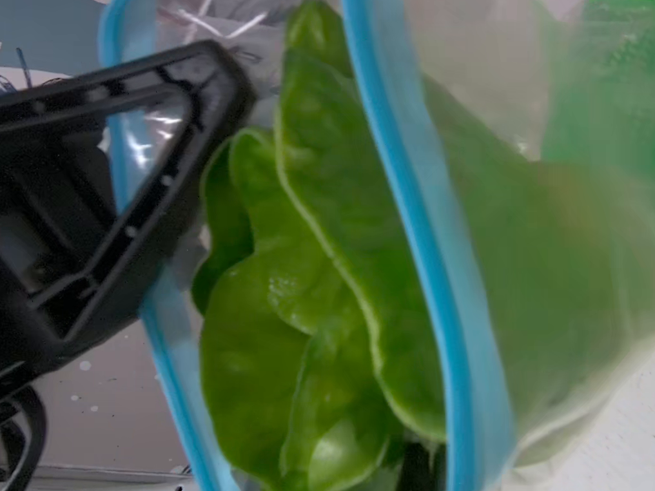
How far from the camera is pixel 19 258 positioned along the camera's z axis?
0.131 meters

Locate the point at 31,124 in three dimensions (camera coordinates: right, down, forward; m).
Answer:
(-0.073, -0.030, 0.130)

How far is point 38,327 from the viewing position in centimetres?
13.4

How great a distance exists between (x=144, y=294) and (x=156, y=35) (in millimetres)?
68

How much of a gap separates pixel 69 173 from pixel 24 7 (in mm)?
513

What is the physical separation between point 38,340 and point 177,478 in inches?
13.00

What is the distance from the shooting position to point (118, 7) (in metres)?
0.126

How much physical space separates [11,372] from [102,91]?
72 millimetres

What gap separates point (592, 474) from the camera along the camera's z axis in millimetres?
275

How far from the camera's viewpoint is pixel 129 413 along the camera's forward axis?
2.365ft

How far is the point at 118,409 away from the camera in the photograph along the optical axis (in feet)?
2.342

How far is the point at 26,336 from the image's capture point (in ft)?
0.454

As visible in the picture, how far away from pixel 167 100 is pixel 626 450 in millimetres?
318

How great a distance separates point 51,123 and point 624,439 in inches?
13.13

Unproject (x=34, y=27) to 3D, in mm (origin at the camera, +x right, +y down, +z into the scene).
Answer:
(-307, -224, 544)

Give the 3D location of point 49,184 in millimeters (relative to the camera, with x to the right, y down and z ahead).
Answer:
(-72, -16, 138)

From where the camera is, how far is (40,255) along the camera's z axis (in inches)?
5.26

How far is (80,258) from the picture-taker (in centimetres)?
13.6
